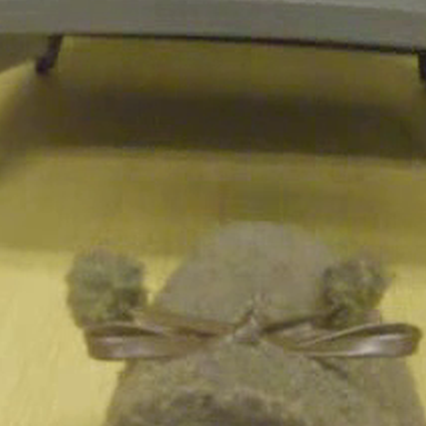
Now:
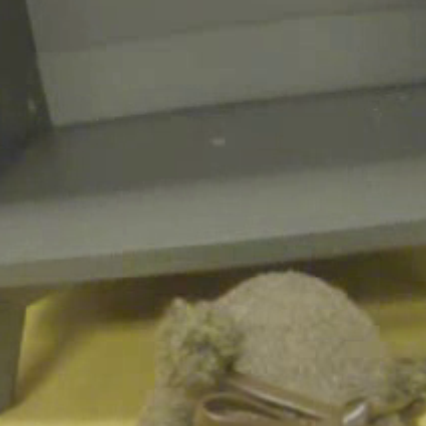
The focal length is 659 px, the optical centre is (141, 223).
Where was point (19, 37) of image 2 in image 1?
out of view
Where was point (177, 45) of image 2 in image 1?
out of view
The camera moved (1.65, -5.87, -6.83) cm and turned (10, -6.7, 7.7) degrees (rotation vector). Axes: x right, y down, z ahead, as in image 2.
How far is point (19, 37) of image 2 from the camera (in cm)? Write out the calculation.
In image 1: out of view, so can't triangulate
Estimated depth ≈ 48.8 cm
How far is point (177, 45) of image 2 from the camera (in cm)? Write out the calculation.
In image 1: out of view, so can't triangulate
Estimated depth ≈ 50.7 cm
